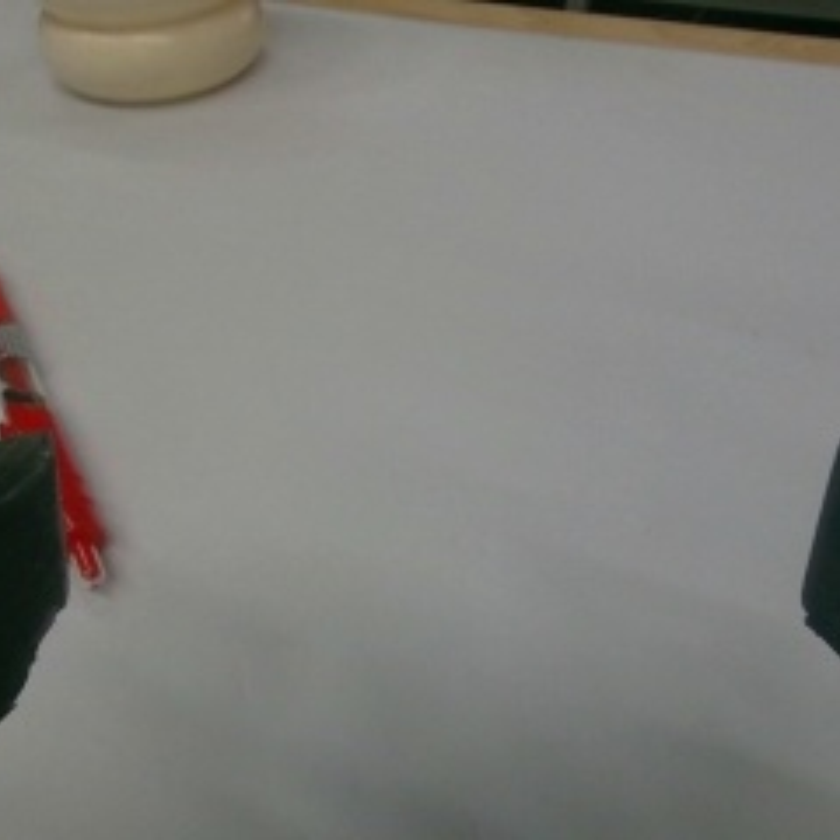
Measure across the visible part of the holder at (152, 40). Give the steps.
True size ≈ 9.4 cm
Opposite edges: (43, 52), (260, 52)
Size in the image = 260 − 43 = 217 px
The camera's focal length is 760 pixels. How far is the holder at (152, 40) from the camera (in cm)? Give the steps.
Distance from the camera = focal length × true size ÷ size in the image = 760 × 9.4 ÷ 217 = 32.9 cm
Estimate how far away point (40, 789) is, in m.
0.136
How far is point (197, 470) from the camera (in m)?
0.186
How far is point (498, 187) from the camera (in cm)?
27.4
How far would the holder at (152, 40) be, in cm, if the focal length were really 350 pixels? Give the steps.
Distance from the camera = focal length × true size ÷ size in the image = 350 × 9.4 ÷ 217 = 15.2 cm
